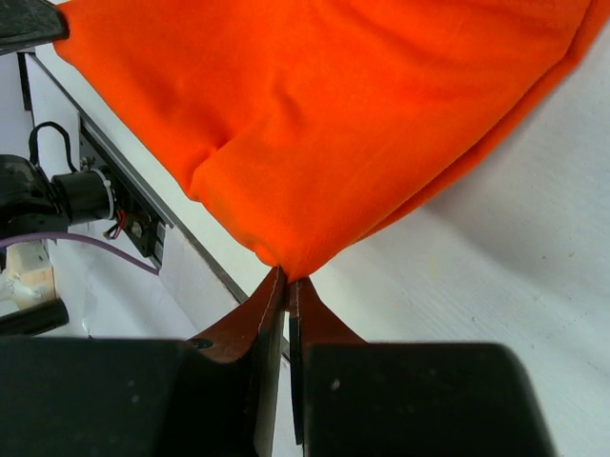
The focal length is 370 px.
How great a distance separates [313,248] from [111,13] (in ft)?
0.56

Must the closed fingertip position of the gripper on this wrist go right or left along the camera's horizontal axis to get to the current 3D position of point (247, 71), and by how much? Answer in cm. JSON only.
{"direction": "left", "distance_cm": 2.6}

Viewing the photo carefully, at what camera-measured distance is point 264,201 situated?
0.15 m

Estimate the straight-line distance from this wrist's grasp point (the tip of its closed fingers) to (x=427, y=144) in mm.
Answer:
80

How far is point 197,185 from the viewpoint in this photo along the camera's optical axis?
0.17 m

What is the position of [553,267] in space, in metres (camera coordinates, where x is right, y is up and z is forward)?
(0.112, -0.015, 0.166)

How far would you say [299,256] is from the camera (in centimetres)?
13.6

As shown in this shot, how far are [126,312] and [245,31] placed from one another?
0.52m

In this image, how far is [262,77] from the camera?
208 mm

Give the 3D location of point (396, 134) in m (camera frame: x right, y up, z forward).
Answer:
(0.041, 0.045, 0.167)

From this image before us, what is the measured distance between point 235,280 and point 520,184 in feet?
0.81

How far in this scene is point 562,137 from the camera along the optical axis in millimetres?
152

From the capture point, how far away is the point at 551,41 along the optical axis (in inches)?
5.53

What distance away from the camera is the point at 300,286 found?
0.12 metres

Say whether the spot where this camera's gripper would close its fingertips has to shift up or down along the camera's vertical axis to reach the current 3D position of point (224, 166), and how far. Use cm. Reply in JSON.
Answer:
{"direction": "up", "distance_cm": 4.7}

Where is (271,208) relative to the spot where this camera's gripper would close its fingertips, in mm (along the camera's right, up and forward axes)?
(-7, 27, 0)

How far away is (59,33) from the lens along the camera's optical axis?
7.67 inches

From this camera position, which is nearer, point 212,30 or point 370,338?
point 212,30

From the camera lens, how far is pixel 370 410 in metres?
0.03

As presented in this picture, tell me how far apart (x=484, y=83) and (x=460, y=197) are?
5.6 centimetres

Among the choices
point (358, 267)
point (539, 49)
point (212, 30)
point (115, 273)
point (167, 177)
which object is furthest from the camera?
point (115, 273)

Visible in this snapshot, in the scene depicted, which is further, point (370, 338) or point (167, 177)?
point (167, 177)

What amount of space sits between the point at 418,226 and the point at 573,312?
81 millimetres

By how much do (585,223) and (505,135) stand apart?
49mm

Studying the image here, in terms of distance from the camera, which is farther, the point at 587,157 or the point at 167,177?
the point at 167,177

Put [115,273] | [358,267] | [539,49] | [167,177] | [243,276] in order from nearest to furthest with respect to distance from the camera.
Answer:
[539,49]
[358,267]
[243,276]
[167,177]
[115,273]

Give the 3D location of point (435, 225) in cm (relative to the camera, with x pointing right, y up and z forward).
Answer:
(7.0, 0.5, 20.0)
